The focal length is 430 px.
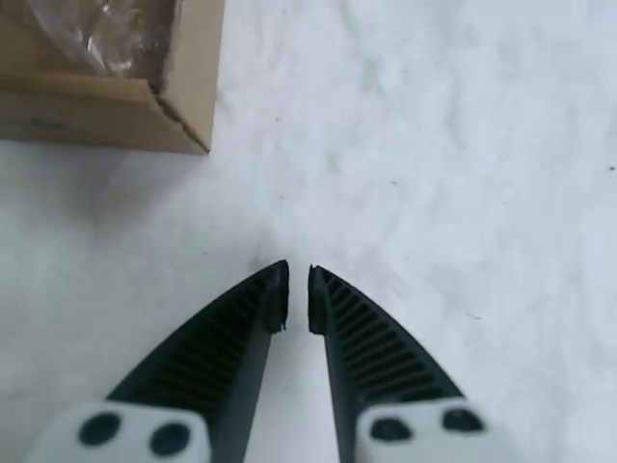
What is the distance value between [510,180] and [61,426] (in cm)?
16.5

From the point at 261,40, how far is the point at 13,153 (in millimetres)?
103

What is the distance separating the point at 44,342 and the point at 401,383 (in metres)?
0.133

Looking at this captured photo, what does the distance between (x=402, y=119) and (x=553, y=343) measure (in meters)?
0.105

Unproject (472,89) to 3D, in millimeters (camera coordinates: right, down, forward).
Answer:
(63, -58, 177)

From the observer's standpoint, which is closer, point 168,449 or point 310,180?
point 168,449

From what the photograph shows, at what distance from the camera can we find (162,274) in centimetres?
16.1

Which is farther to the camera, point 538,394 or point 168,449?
point 538,394

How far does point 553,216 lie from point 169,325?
154 millimetres

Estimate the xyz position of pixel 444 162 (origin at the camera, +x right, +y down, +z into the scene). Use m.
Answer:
(0.051, -0.028, 0.173)

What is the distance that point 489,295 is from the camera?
0.169 metres

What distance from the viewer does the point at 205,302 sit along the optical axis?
16.0 cm

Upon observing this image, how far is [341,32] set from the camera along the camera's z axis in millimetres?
176

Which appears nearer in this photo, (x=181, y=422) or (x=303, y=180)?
(x=181, y=422)

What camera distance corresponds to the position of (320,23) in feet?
0.578

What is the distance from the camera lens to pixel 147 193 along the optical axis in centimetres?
16.4

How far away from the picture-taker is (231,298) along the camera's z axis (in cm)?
12.0

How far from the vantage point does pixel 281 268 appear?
13.6 cm

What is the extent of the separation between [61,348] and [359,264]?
0.369 ft

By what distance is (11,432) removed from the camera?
0.153 meters

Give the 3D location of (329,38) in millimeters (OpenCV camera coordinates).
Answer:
(5, -78, 176)
